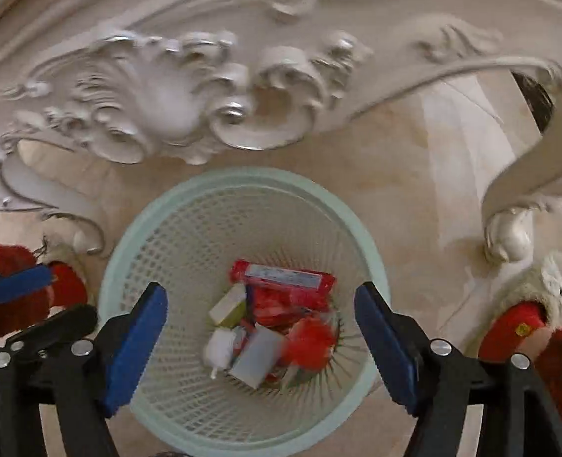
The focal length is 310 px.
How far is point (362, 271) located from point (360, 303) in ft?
0.383

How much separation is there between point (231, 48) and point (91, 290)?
1.876 feet

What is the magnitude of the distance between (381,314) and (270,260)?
12.46 inches

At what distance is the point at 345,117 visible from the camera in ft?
0.616

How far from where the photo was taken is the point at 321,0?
4.43 inches

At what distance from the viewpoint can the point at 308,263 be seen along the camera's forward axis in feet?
1.226

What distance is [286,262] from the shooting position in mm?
406

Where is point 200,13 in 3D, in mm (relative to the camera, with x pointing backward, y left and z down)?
(-117, 38, -104)

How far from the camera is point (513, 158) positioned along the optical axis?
0.443 metres

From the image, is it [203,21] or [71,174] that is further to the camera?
[71,174]

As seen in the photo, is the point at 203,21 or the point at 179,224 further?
the point at 179,224

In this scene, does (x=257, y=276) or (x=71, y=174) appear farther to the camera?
(x=71, y=174)

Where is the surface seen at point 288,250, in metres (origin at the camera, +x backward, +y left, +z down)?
(-0.375, -0.010, 0.027)

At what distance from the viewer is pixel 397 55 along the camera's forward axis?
0.143m

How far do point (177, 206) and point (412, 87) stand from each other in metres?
0.230

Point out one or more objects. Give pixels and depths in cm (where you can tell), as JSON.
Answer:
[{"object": "pale green mesh basket", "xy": [237, 176]}, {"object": "crumpled red wrapper", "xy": [309, 340], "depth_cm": 32.2}, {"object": "white charger block", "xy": [257, 353], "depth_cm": 34.9}, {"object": "long red packet", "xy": [282, 278], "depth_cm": 35.5}]

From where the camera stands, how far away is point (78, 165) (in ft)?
2.294

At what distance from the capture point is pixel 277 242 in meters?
0.362
